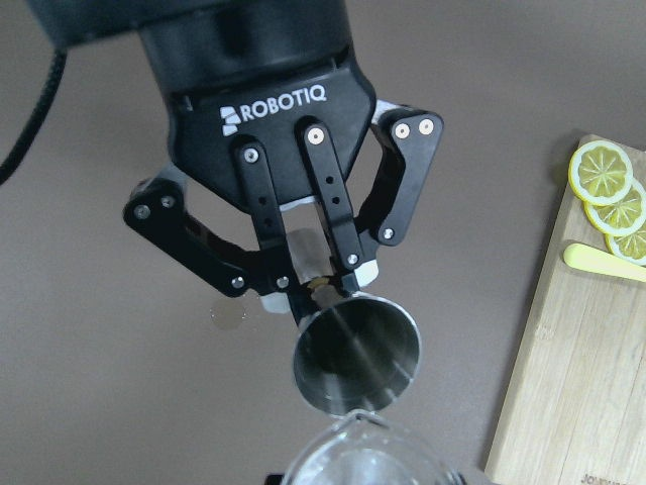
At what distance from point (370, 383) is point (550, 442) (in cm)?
32.3

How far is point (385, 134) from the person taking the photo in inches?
7.57

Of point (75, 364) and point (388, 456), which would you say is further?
point (75, 364)

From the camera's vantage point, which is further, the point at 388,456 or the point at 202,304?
the point at 202,304

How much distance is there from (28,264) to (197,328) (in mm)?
149

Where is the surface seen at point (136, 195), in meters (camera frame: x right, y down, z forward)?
(-0.071, -0.017, 0.177)

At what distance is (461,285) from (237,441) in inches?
9.60

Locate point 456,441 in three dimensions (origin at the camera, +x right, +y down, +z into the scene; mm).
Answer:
(122, 185, 431)

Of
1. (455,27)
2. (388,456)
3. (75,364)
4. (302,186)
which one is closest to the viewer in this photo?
(388,456)

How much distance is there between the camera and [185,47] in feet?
0.52

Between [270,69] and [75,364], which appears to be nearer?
[270,69]

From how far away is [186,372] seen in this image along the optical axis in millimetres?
404

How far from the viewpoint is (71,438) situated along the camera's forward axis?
39.5cm

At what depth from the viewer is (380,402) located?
18.5cm

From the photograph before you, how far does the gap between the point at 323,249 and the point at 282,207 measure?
1.87 inches

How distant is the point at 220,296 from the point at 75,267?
12.3cm

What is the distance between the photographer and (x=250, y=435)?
0.41m

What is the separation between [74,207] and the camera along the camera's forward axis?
392mm

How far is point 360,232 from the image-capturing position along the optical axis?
0.662 feet

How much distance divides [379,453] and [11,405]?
0.38 meters

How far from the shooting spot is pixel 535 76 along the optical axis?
1.415ft

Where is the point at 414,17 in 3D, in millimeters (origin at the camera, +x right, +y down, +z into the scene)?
(81, -200, 419)

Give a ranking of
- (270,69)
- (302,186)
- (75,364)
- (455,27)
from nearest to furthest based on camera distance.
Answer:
(270,69)
(302,186)
(75,364)
(455,27)
